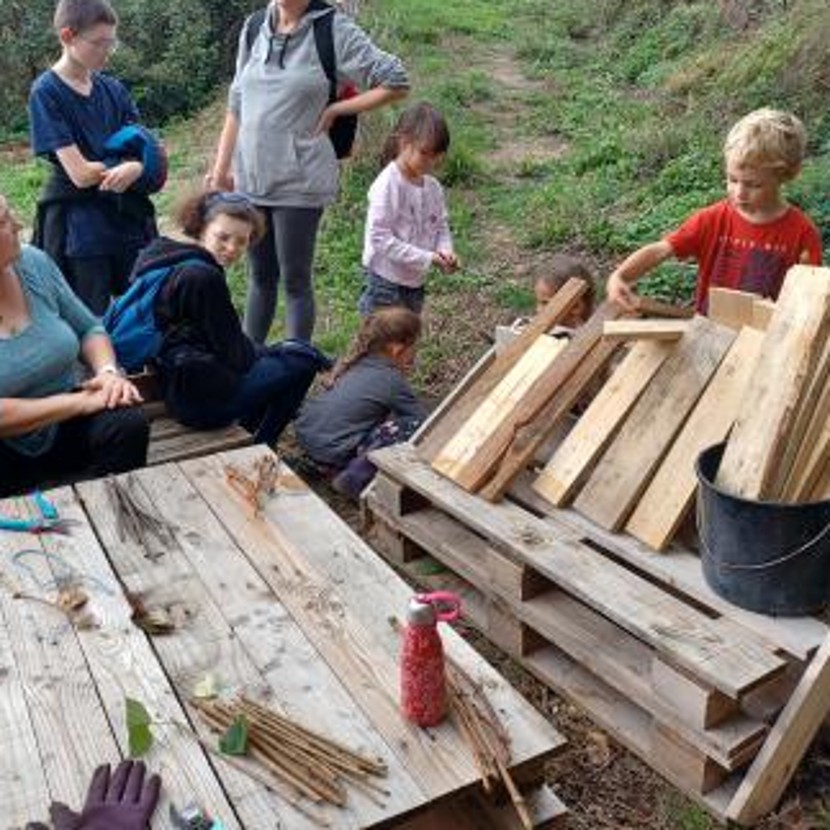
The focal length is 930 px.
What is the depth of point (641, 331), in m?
3.033
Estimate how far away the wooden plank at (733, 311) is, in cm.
302.3
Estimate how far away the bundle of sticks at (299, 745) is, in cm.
185.2
